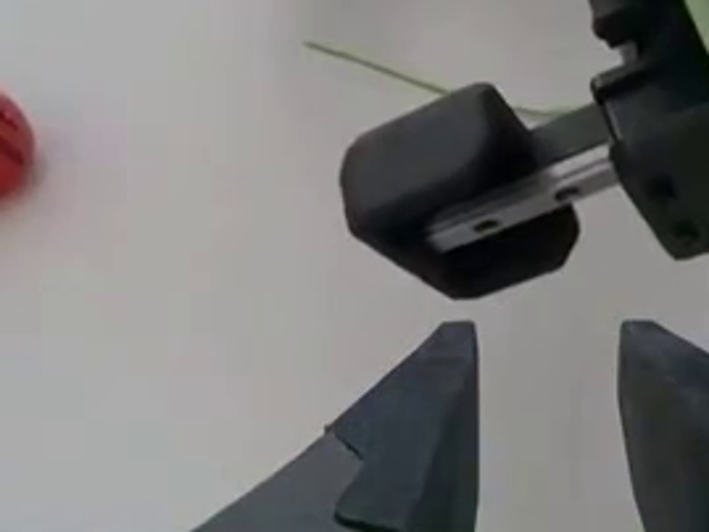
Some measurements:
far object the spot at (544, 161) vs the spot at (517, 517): the spot at (517, 517)
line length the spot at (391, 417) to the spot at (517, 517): 13.7 inches
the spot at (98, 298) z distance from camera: 18.4 inches
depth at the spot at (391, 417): 3.1 inches
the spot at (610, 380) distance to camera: 17.4 inches
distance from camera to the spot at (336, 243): 19.3 inches
